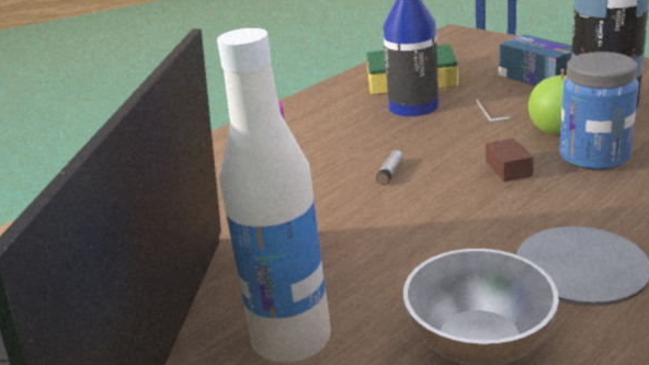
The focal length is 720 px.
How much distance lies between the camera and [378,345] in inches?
20.46

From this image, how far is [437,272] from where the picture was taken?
0.54 meters

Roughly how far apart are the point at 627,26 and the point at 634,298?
1.128 ft

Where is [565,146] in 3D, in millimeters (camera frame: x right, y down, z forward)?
(237, -36, 712)

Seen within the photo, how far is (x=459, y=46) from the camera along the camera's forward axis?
3.471 feet

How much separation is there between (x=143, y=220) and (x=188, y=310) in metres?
0.13

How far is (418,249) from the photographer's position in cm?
61.9

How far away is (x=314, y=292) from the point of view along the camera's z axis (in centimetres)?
49.8

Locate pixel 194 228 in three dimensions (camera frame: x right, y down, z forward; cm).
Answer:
(-10.4, 3.7, 57.6)

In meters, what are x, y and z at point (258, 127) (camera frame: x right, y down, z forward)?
(-0.041, -0.034, 0.441)

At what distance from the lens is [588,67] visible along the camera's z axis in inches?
26.41

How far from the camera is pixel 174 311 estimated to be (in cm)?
53.7

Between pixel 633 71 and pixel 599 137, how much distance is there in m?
0.07

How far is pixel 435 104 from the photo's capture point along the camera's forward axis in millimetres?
865

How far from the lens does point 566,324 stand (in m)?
0.52
